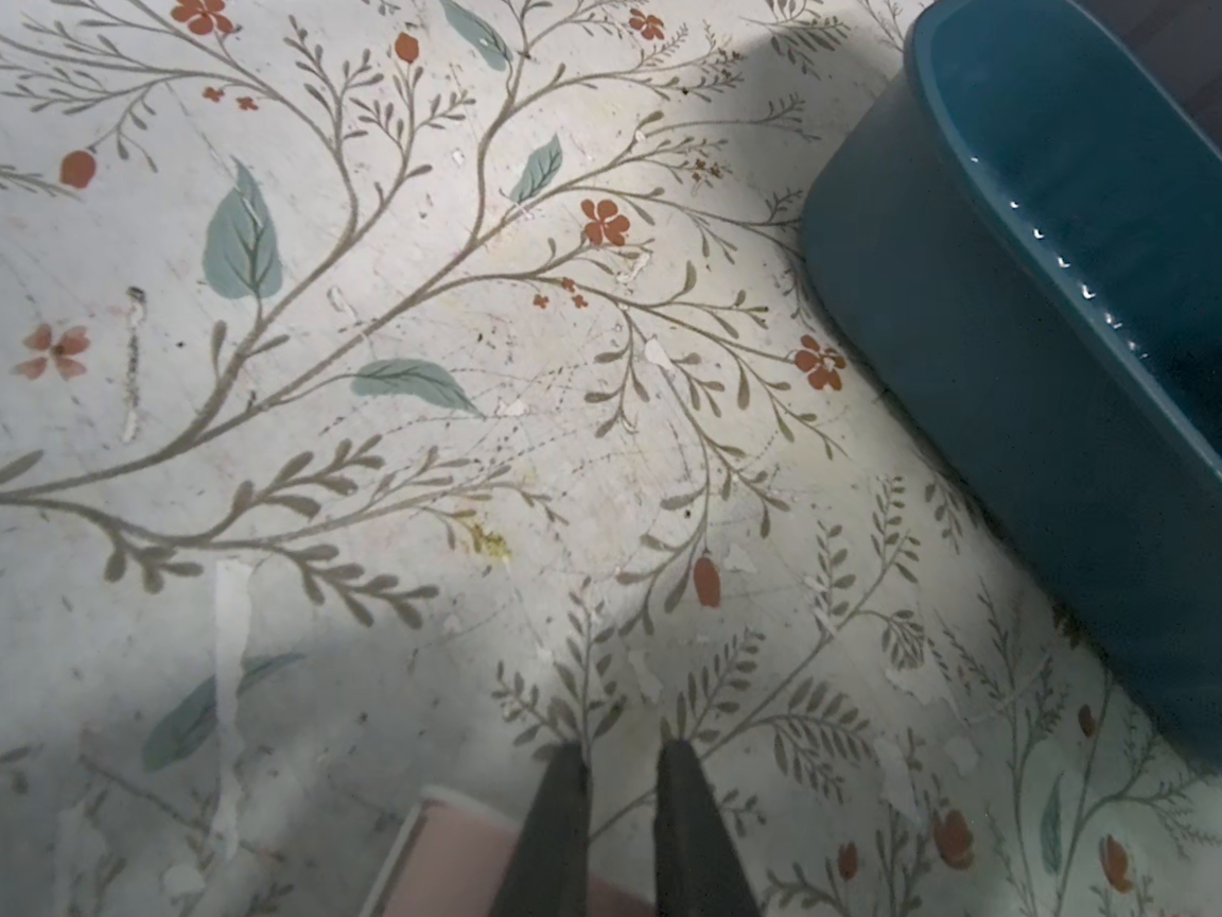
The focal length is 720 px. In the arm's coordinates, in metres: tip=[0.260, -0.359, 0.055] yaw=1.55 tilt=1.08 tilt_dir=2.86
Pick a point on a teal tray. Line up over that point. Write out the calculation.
Teal tray: pixel (1146, 399)
Going straight down, the gripper lands at: (510, 804)
Error right in the picture ≈ 0.120 m
Error up in the picture ≈ 0.072 m
Picture right, in the arm's axes = (cos(yaw), sin(yaw)) = (cos(1.55), sin(1.55)) = (0.021, 1.000)
Picture up, in the arm's axes = (-sin(yaw), cos(yaw)) = (-1.000, 0.021)
Move = error right × picture right + error up × picture up = 0.120 × (0.021, 1.000) + 0.072 × (-1.000, 0.021) = (-0.069, 0.122) m
Goal = tip + move = (0.260, -0.359) + (-0.069, 0.122) = (0.191, -0.237) m
Length of the move = √((-0.069)² + 0.122²) = 0.140 m
Lined up before the move (within 0.02 m)? 0.140 ≥ 0.02, so no
